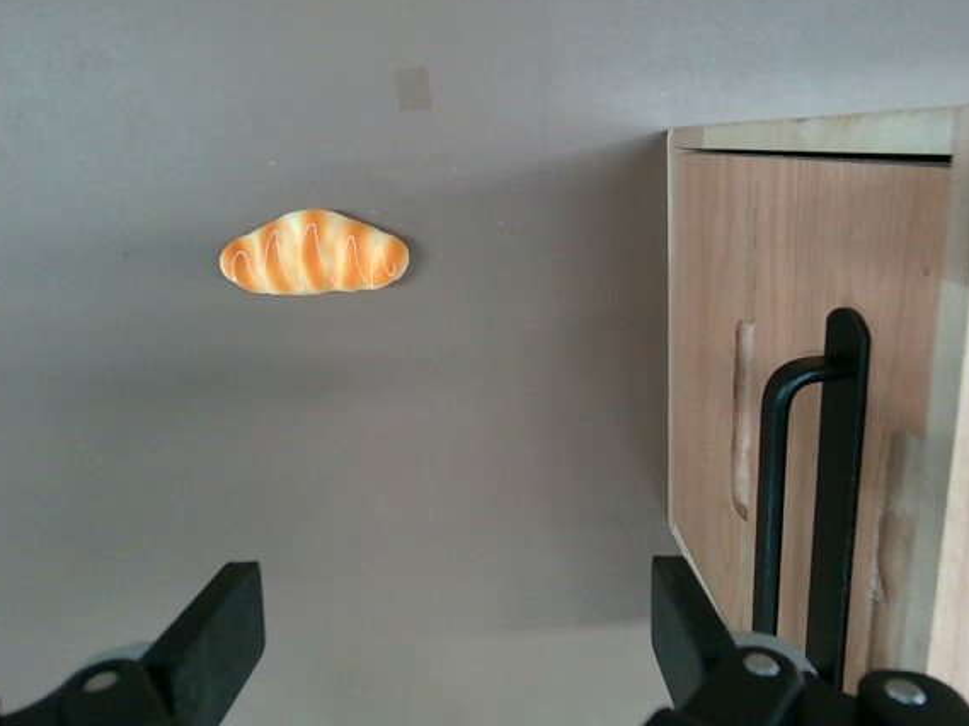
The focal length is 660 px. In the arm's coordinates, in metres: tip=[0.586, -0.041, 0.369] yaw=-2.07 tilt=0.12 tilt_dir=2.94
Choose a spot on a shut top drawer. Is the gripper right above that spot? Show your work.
Shut top drawer: pixel (813, 420)
Going straight down, the gripper lands at: (467, 265)
Offset right in the image ≈ 0.165 m
Offset up in the image ≈ -0.034 m
Image right, in the arm's axes = (cos(yaw), sin(yaw)) = (cos(-2.07), sin(-2.07)) = (-0.479, -0.878)
Image up, in the arm's axes = (-sin(yaw), cos(yaw)) = (0.878, -0.479)
Move = offset right × image right + offset up × image up = 0.165 × (-0.479, -0.878) + (-0.034) × (0.878, -0.479) = (-0.109, -0.129) m
Target = tip + move = (0.586, -0.041) + (-0.109, -0.129) = (0.477, -0.170) m
Length of the move = √((-0.109)² + (-0.129)²) = 0.169 m
Lined up (within 0.02 m)? 0.169 ≥ 0.02, so no
